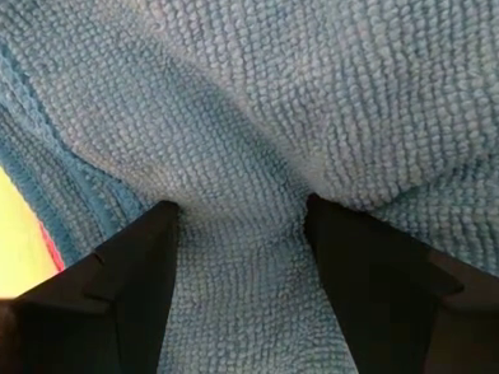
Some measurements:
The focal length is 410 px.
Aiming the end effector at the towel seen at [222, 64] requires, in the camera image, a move up.
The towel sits 0.084m from the camera.
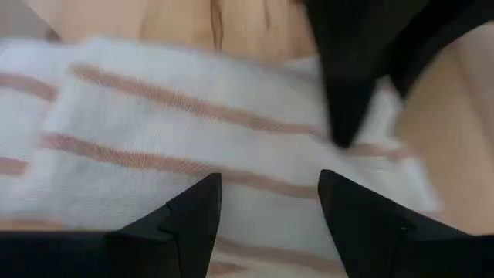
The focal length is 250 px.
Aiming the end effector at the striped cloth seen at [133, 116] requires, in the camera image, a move up.
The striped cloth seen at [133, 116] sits 0.144m from the camera.
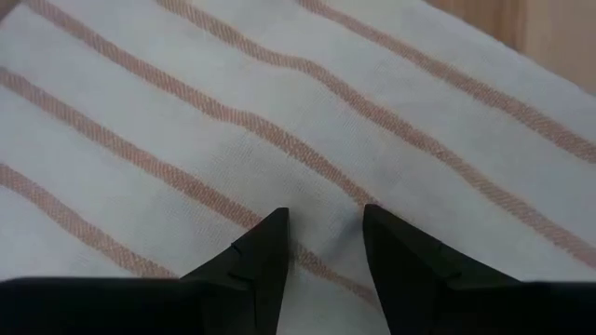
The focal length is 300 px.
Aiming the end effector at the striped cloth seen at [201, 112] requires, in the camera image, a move up.
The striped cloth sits 0.119m from the camera.
